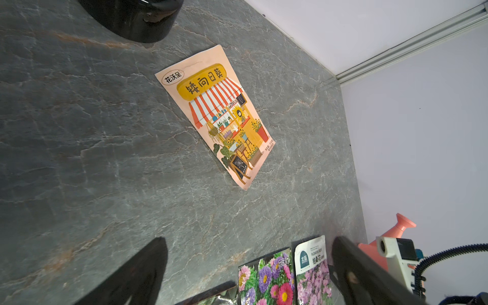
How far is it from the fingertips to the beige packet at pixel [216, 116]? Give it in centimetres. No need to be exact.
17

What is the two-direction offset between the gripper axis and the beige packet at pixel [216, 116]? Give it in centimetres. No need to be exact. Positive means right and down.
-4, -2

